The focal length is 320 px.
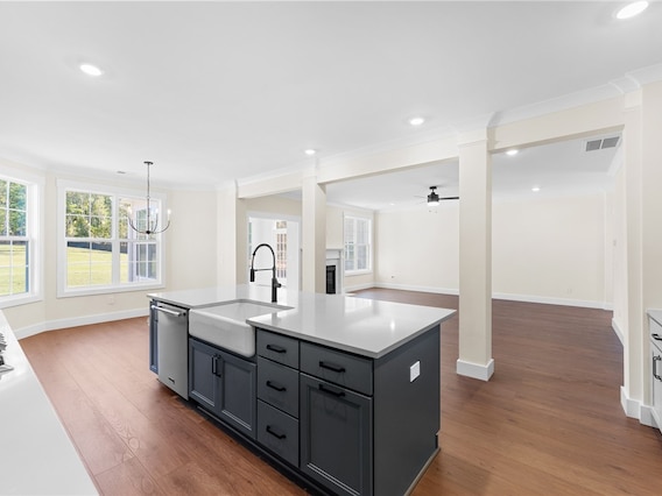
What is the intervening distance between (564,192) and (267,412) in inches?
319

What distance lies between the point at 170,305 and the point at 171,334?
0.26 metres

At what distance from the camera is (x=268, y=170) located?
17.7 ft

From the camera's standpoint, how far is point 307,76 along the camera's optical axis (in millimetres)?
2488

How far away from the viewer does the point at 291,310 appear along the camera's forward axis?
241cm

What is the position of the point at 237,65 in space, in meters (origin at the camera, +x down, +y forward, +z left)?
(-1.32, 2.32, 0.69)

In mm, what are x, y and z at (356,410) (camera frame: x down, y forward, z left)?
(792, 1586, -118)

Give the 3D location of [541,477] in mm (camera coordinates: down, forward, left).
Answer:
(1370, 1989, -1246)

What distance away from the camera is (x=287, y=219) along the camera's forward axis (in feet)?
25.2

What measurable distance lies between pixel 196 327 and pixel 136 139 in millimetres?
2612

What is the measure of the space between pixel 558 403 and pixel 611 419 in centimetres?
35

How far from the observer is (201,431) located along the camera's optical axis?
93.8 inches

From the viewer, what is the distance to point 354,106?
3027 millimetres

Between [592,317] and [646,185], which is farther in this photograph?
[592,317]

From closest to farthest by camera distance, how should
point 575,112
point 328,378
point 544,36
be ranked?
point 328,378 < point 544,36 < point 575,112

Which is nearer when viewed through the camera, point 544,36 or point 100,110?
point 544,36

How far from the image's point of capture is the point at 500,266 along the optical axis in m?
8.53

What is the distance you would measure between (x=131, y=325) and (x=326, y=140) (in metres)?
4.47

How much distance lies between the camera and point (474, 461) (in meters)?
2.12

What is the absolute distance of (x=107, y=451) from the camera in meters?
2.12

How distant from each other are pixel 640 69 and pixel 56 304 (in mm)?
7485

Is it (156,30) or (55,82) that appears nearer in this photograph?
(156,30)

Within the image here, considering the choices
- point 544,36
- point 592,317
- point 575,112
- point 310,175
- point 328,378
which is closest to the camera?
point 328,378
